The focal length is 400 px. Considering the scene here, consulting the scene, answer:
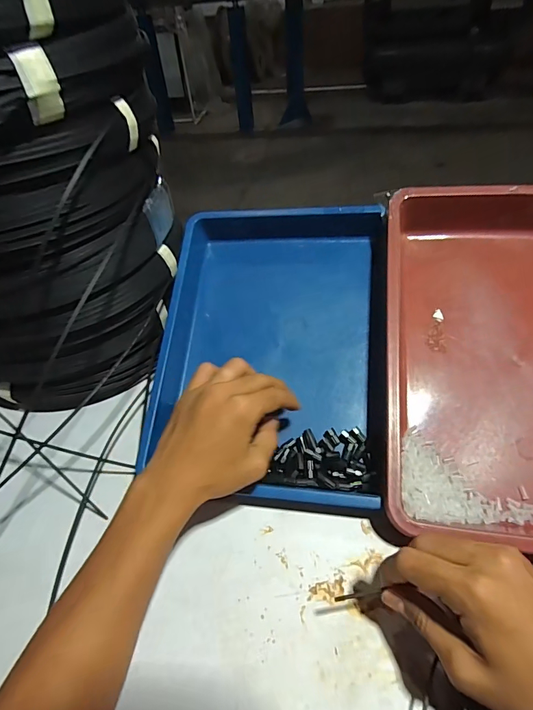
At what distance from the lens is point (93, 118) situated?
324 mm

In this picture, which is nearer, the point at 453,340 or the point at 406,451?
the point at 406,451

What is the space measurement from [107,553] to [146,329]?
258 mm

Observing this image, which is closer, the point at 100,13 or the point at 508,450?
the point at 100,13

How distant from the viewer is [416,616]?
0.25 m

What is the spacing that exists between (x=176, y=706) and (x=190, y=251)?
1.353 feet

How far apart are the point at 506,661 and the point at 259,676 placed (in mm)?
165

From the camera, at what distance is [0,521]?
1.262 feet

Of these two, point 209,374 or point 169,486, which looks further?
point 209,374

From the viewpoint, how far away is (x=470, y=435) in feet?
1.25

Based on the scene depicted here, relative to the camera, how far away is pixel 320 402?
0.42m

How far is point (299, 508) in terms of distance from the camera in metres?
0.37

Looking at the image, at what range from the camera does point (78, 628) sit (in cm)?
22.7

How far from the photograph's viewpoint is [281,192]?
2.34 meters

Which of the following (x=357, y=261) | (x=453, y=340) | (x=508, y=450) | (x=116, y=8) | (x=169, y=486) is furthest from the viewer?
(x=357, y=261)

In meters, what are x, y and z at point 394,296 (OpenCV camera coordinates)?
(0.123, -0.056, 0.389)

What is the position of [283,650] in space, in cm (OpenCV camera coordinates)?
(1.2, 21.8, 29.0)

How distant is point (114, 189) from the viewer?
36.1 centimetres

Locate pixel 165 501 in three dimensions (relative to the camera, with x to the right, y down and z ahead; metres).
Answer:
(-0.070, 0.102, 0.278)

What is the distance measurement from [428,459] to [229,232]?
336mm

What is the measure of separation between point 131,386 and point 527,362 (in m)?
0.44

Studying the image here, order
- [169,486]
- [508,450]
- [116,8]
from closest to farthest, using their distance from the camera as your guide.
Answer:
[169,486]
[116,8]
[508,450]

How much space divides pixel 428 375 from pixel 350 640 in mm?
243
